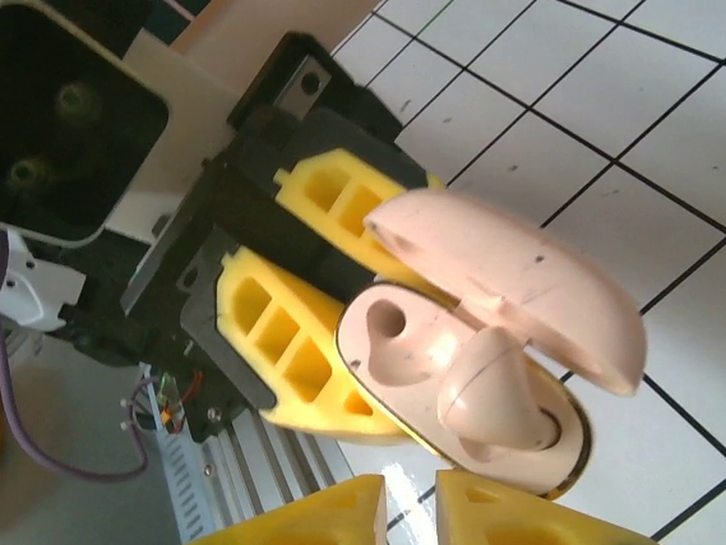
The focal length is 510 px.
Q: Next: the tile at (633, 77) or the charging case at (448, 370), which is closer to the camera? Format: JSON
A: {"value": "charging case"}
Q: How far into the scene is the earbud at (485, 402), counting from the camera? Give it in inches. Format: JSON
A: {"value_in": 3.1}
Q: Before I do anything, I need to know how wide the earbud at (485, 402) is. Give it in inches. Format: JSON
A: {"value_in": 0.6}
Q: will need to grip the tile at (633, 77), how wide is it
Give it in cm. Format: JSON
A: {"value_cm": 9.5}
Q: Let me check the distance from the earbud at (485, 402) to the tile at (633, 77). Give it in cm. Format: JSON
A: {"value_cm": 40.7}
